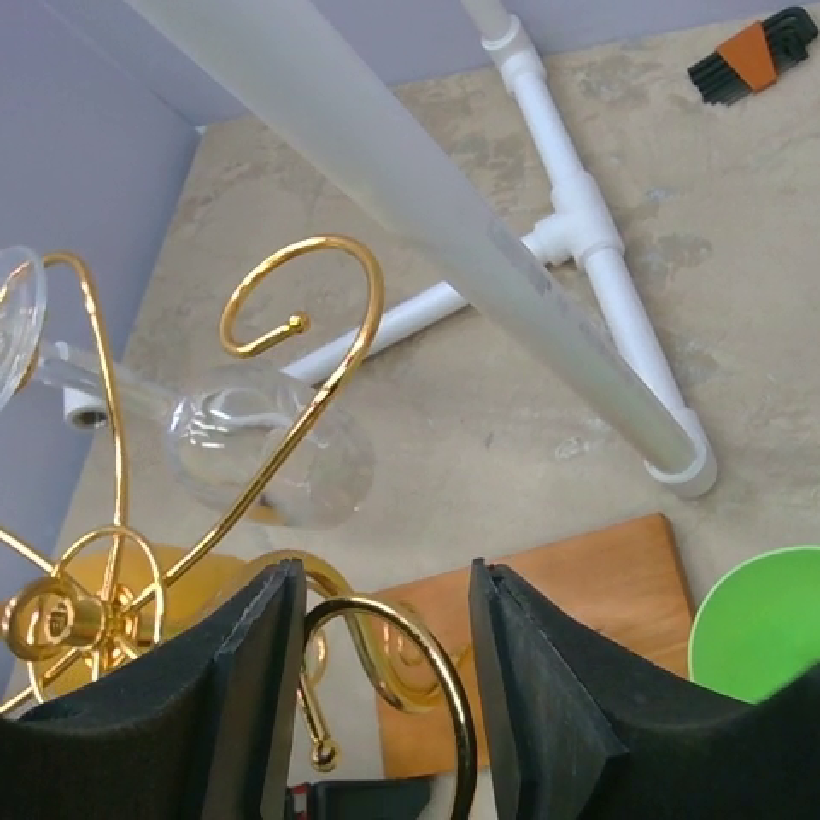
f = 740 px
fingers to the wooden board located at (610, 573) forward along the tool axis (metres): 0.15
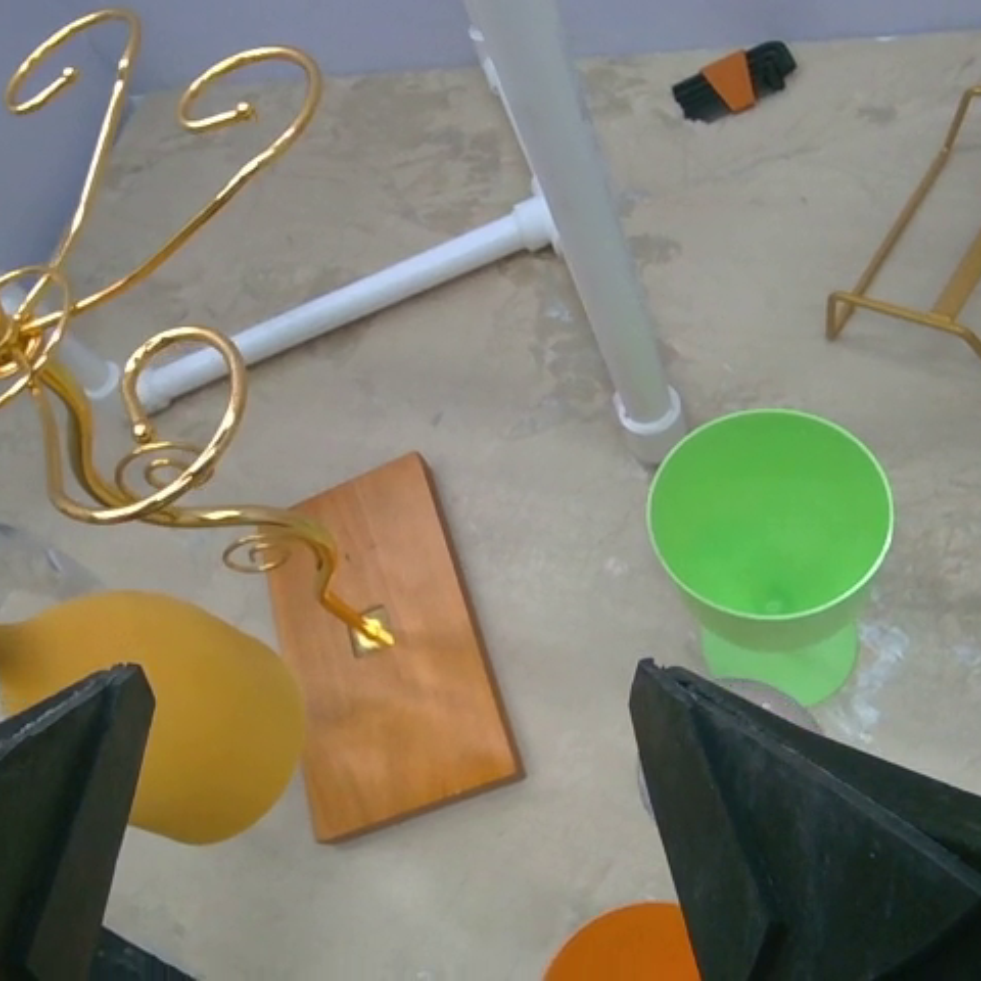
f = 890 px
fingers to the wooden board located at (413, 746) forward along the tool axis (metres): 0.15
